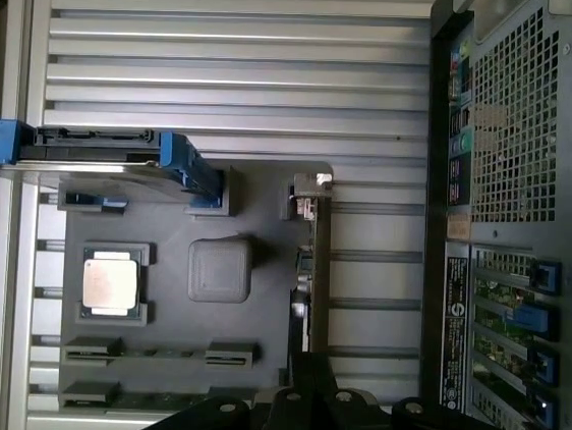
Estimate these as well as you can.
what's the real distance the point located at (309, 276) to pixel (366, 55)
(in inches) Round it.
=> 8 in
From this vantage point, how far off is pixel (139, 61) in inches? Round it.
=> 13 in
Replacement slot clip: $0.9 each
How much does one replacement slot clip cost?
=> One replacement slot clip costs $0.9.
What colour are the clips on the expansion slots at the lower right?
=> Blue
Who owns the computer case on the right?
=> I can't tell from the photo who owns it.
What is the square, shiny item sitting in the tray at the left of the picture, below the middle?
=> A computer processor (CPU)
